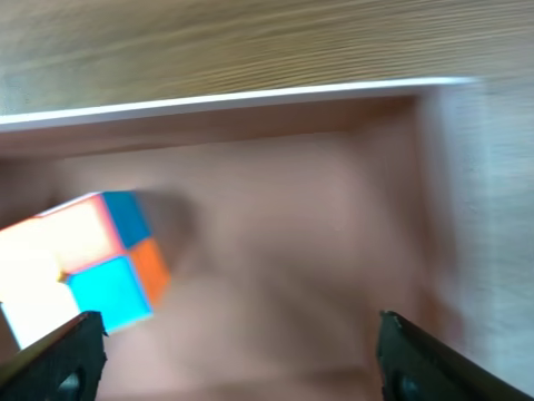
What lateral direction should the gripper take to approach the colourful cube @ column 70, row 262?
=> left
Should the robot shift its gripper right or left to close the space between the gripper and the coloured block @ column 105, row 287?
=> left
